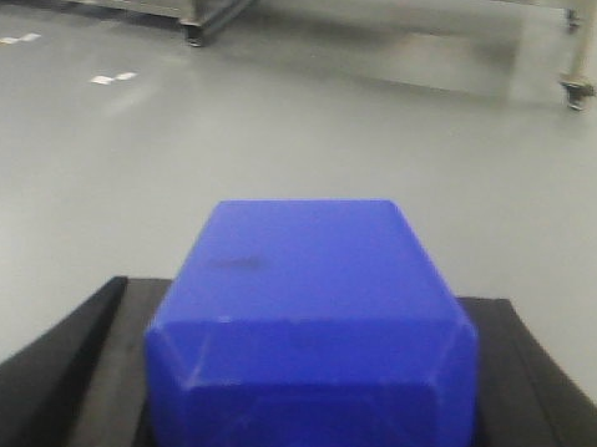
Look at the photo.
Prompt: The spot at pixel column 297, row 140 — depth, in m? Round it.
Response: 1.94m

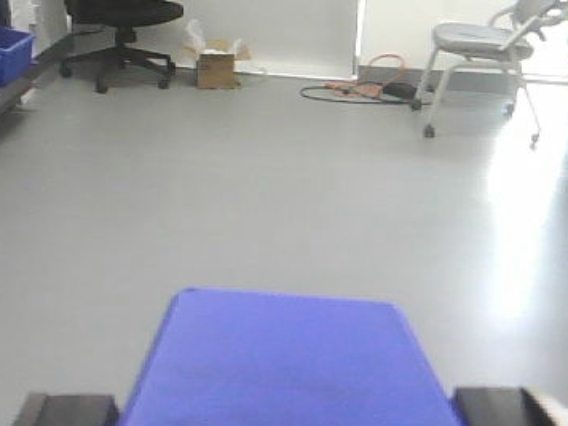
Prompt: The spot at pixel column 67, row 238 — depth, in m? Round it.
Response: 2.52m

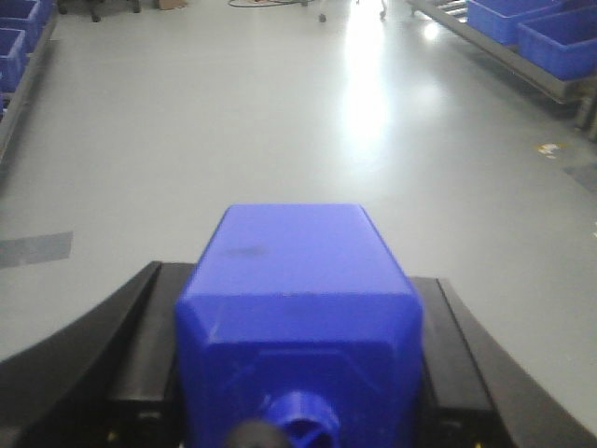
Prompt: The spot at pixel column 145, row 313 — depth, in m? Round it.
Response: 0.10m

